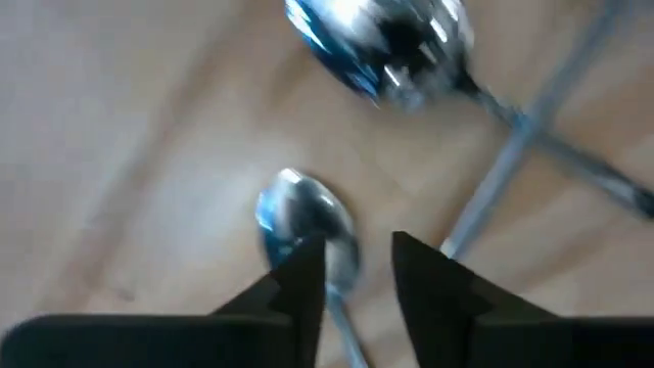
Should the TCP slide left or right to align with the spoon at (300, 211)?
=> That's left.
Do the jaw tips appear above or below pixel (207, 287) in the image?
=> In the image, the jaw tips are above pixel (207, 287).
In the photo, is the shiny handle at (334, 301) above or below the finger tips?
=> In the photo, the shiny handle at (334, 301) is below the finger tips.
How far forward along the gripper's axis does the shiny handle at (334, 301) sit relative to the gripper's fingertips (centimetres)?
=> The shiny handle at (334, 301) is 4.6 cm ahead.
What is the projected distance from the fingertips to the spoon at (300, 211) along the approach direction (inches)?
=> Approximately 0.9 in.
